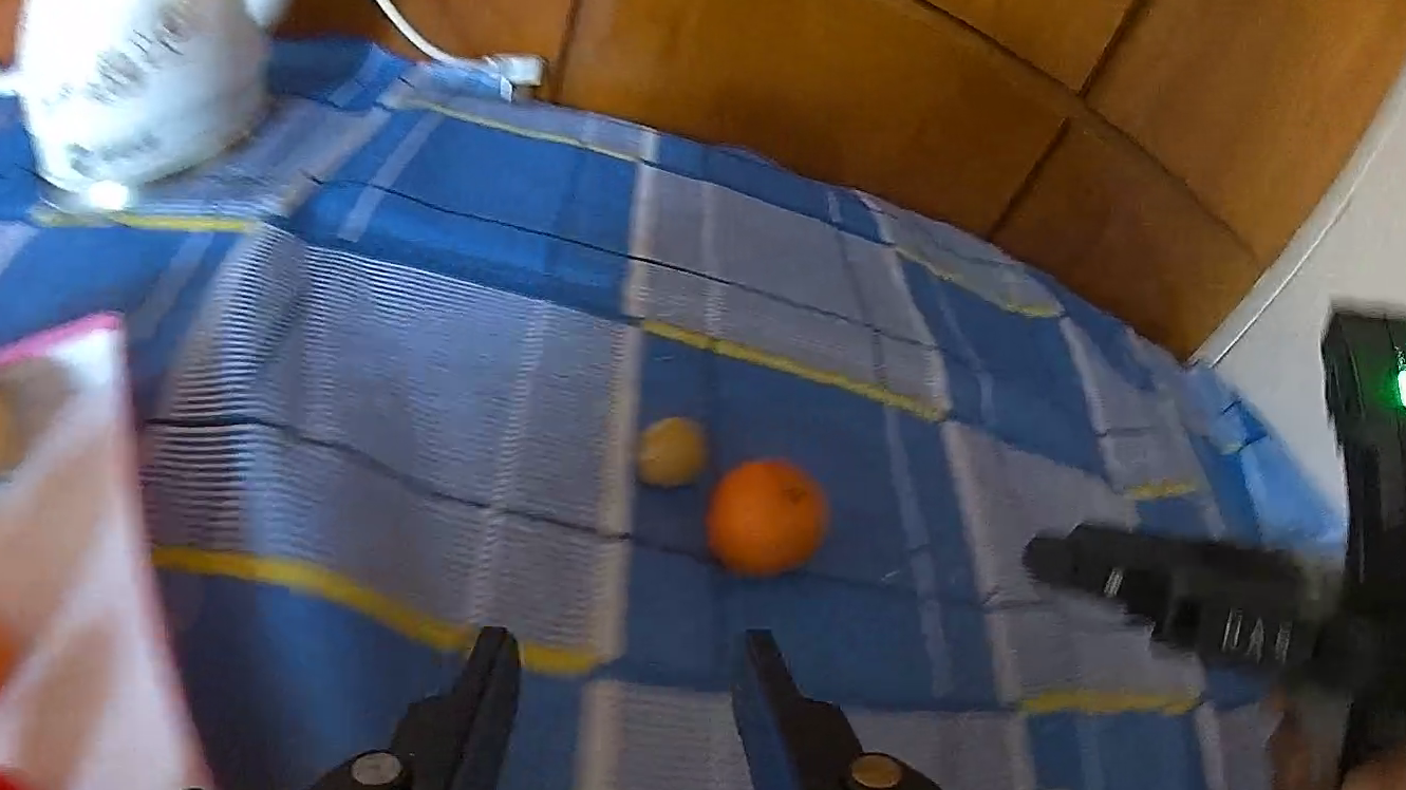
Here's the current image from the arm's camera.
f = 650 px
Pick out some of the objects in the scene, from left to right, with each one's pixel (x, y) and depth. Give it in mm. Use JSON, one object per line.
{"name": "yellow fruit", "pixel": [672, 451], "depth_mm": 227}
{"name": "orange fruit", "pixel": [766, 518], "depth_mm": 207}

